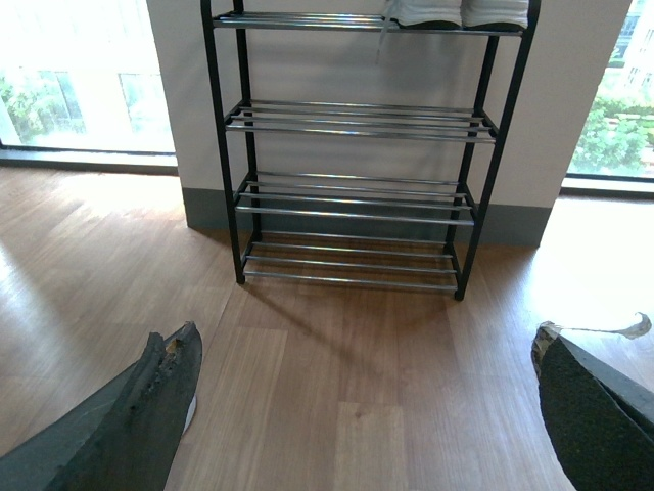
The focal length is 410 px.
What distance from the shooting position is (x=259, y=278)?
3.107 ft

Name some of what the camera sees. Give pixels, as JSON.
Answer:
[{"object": "shoe rack", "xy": [352, 199]}]

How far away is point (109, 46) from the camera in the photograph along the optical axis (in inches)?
55.65

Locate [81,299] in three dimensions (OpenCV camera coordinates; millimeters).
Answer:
(-537, 104, 885)

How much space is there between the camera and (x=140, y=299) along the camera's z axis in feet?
2.89

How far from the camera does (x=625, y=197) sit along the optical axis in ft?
4.40

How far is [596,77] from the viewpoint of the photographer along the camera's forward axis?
0.88 m

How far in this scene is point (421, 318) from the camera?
83.4cm

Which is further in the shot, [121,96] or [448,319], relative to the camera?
[121,96]

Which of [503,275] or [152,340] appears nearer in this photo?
[152,340]

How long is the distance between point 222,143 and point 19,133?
1287 mm

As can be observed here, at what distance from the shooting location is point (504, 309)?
0.86 meters

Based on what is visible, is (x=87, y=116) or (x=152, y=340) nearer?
(x=152, y=340)

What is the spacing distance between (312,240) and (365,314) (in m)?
0.34

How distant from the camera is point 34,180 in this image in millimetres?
1498

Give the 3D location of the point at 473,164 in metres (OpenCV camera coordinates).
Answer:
(0.380, -0.226, 1.051)

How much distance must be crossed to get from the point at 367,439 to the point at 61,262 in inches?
34.31

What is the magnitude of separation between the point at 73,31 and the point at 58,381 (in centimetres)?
128.3
